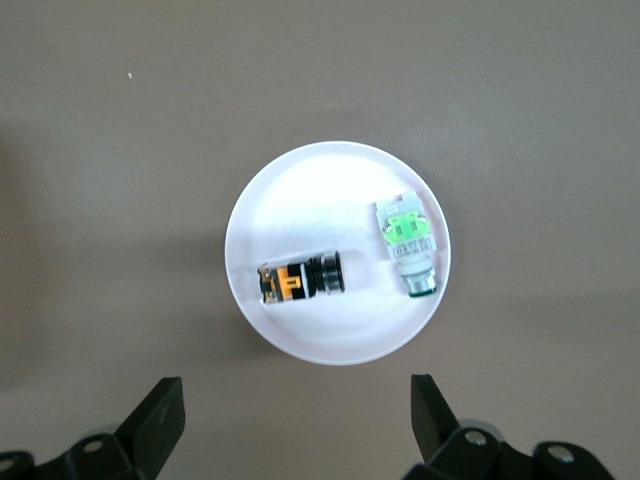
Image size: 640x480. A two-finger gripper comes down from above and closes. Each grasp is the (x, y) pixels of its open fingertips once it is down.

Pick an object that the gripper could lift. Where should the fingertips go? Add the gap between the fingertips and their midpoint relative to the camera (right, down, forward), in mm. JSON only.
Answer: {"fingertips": [[367, 232], [457, 237]], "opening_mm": 74, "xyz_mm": [74, -6, 319]}

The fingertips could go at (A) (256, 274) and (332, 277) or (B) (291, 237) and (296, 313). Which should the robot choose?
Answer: B

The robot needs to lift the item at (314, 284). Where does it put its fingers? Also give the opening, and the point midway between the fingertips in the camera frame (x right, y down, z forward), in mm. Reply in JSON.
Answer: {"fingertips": [[299, 245], [309, 303]], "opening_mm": 51, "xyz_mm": [-15, 28, 329]}

